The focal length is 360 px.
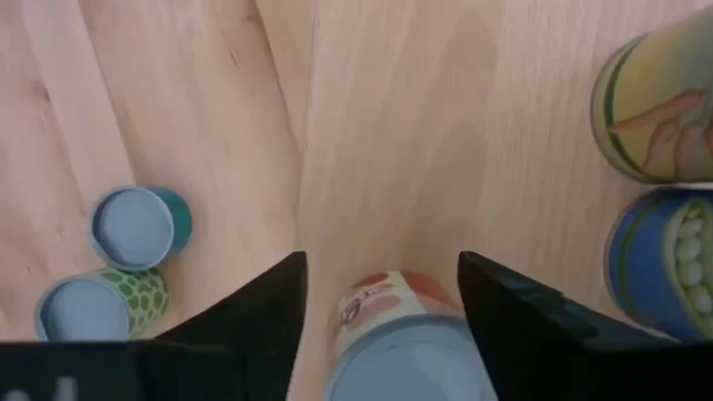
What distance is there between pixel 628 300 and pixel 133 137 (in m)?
0.347

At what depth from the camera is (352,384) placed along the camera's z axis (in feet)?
0.341

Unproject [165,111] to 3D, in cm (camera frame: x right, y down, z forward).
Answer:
(-15.5, -7.5, 29.6)

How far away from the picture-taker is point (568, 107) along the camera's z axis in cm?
16.5

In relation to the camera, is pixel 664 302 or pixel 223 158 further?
pixel 223 158

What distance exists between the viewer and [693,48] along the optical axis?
4.67 inches

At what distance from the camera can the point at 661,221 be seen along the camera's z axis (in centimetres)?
14.2

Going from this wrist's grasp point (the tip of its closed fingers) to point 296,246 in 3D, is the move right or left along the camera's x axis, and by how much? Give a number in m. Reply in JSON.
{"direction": "left", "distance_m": 0.036}

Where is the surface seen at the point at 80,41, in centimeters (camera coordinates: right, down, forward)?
(-22.2, -13.1, 29.1)

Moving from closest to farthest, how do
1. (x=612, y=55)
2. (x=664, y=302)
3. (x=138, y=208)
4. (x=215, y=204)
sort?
1. (x=664, y=302)
2. (x=612, y=55)
3. (x=138, y=208)
4. (x=215, y=204)

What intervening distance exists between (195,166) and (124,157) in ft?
0.193

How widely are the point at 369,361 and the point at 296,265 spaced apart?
0.036 metres

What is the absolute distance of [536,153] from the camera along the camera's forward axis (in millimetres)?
165

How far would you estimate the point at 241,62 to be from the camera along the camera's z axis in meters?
0.296

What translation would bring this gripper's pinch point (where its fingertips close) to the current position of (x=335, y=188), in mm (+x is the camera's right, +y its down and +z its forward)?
(-19, -25, 51)

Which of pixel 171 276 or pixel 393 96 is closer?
pixel 393 96

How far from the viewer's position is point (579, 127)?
0.546 ft

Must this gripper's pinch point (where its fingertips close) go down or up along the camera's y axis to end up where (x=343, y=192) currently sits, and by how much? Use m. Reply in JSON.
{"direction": "up", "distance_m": 0.023}

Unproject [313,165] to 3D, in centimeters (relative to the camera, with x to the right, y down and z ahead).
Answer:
(-1.8, -1.7, 15.9)

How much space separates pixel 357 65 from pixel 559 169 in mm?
105

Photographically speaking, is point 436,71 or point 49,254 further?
point 49,254

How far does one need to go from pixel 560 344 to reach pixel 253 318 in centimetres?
5.5

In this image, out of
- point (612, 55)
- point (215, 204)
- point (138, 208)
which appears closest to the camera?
point (612, 55)

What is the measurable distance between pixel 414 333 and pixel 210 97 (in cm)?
26.5

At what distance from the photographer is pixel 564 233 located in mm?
168

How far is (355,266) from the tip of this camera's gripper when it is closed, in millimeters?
55

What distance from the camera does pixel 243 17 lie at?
0.294m
